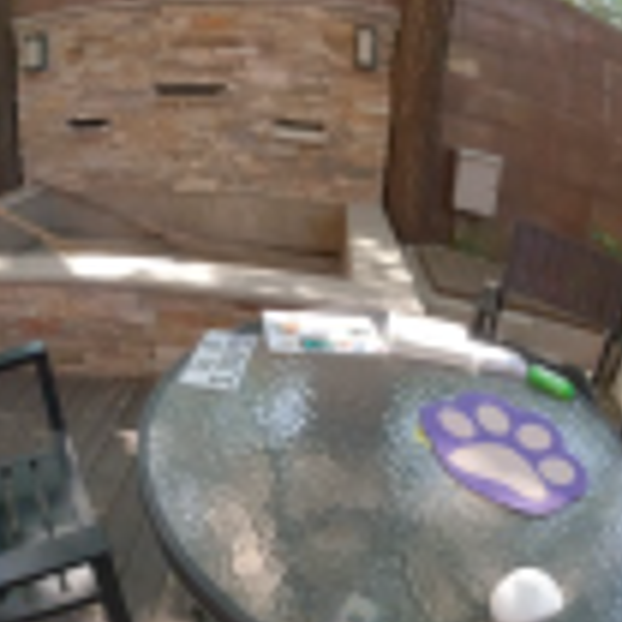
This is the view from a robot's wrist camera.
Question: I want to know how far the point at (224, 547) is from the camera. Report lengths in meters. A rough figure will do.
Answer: Its depth is about 0.48 meters.

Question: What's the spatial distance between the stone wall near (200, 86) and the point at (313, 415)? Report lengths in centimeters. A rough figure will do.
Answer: Best guess: 314 centimeters.

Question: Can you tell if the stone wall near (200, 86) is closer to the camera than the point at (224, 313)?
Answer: no

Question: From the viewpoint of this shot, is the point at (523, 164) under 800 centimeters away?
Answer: yes

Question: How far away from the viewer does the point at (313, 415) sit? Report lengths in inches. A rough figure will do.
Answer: That's 28 inches.

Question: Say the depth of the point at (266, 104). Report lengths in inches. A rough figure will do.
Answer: The depth is 130 inches.

